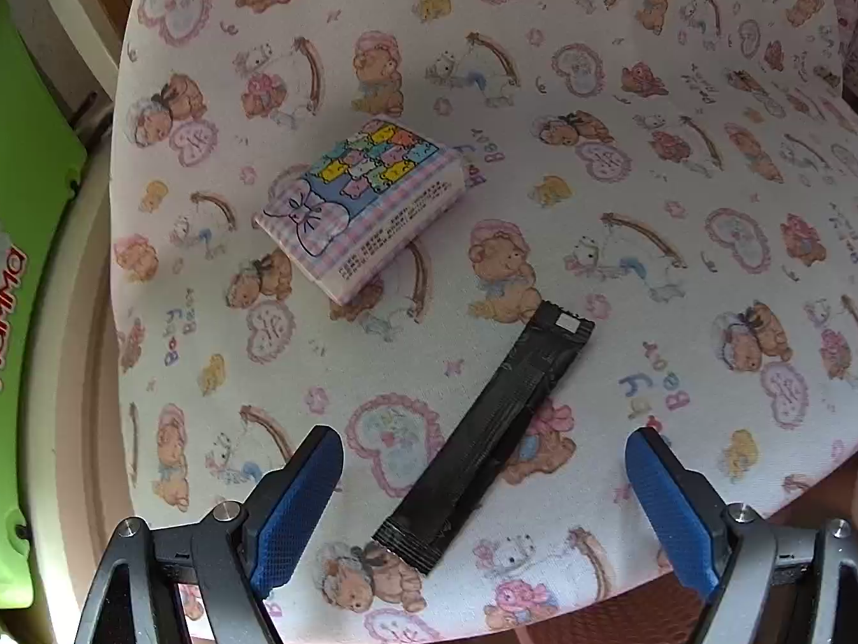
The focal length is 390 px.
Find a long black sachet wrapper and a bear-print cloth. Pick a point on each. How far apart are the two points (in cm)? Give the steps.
Long black sachet wrapper: at (429, 516), depth ≈ 11.3 cm
Bear-print cloth: at (645, 119), depth ≈ 18.2 cm
Difference in the image plane ≈ 20.4 cm
Depth difference = 18.2 - 11.3 = 6.9 cm
Total distance = √(difference in the image plane² + depth difference²) = √(20.4² + 6.9²) = 21.5 cm
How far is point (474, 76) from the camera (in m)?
0.178
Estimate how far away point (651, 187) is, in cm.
16.2
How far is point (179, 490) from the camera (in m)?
0.121
